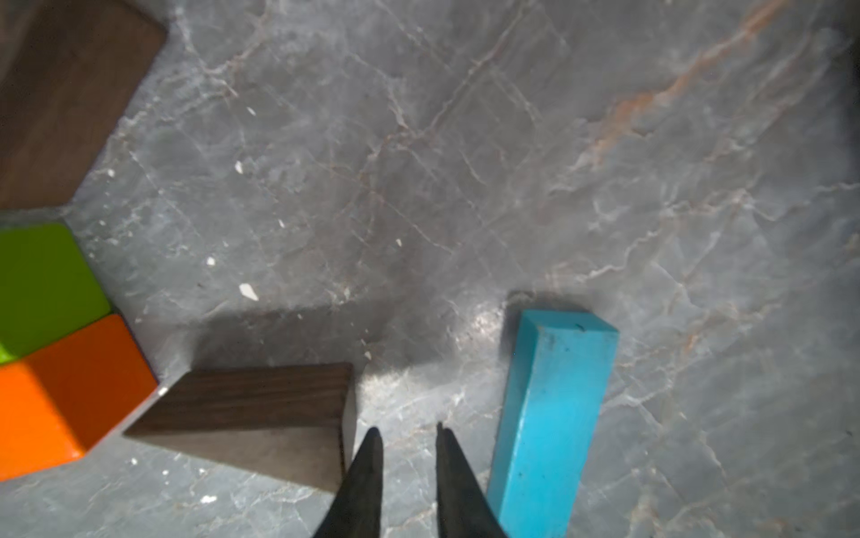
**Question:** How far past the fingertips, in the pointing direction, is the light-blue bar at [553, 419]? Give it in metres. Return JSON.
**Answer:** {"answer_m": 0.012}

**Question:** Which side would I find the light-blue bar at [553, 419] on relative to my fingers, left or right? Return JSON.
**Answer:** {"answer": "right"}

**Question:** How far do I shift left or right to line up with the brown wedge at [251, 410]? Give it in metres. Return JSON. Count right as positive.
**Answer:** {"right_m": -0.049}

**Question:** Up or down relative to the camera picture to get the arm pointing at the brown wedge at [251, 410]? Return JSON.
**Answer:** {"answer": "up"}

**Question:** What is the depth value of the brown wedge at [251, 410]? Give it in metres. Return JSON.
**Answer:** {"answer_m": 0.090}

